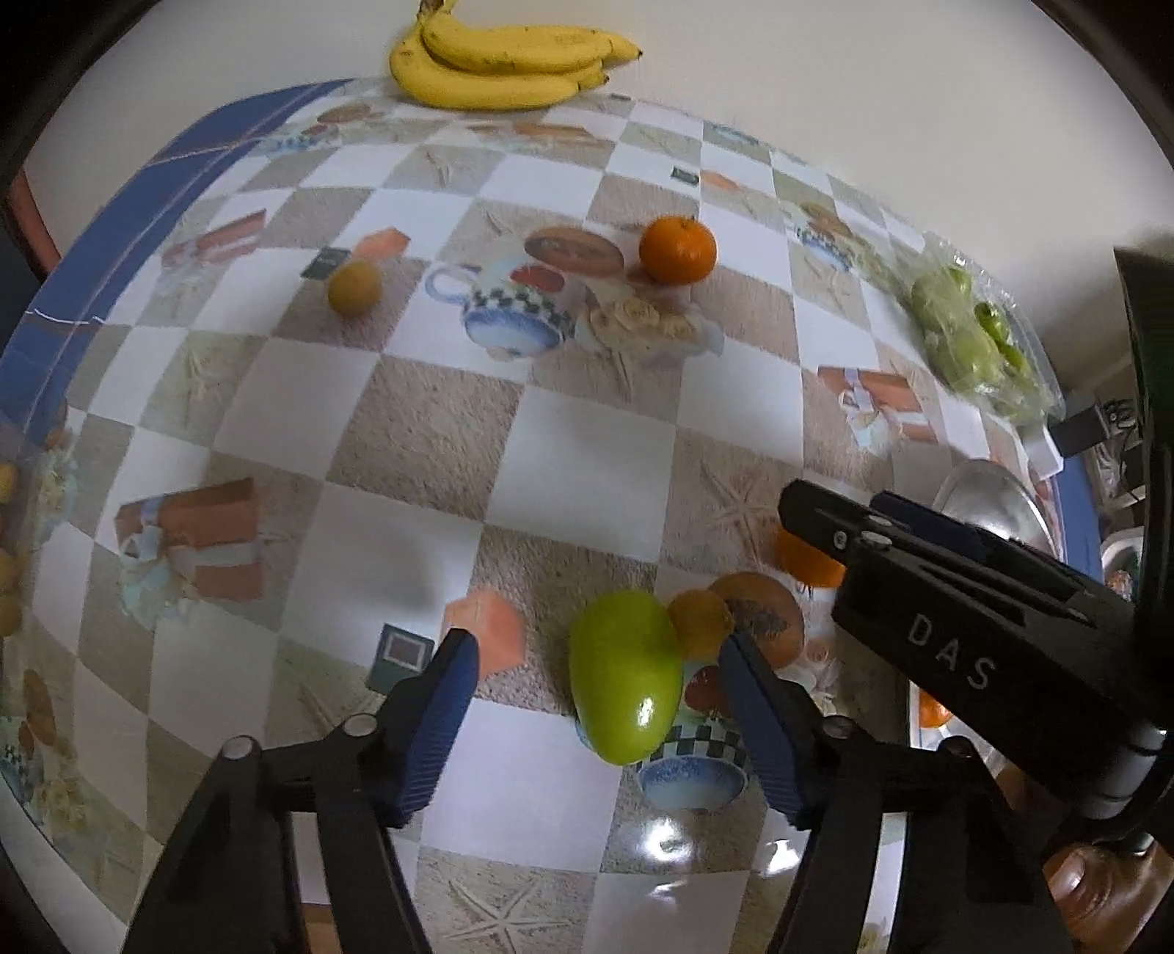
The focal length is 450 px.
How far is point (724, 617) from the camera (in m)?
0.150
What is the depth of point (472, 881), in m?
0.120
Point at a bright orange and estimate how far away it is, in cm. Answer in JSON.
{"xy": [679, 249], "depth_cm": 18.9}
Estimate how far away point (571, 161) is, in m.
0.236
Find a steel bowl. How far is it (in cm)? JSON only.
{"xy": [980, 485], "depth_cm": 19.7}
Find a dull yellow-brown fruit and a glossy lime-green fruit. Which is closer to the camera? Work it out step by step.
Dull yellow-brown fruit: at (356, 286), depth ≈ 15.9 cm
Glossy lime-green fruit: at (625, 654), depth ≈ 12.6 cm
Depths: 12.6 < 15.9
Closer to the camera: glossy lime-green fruit
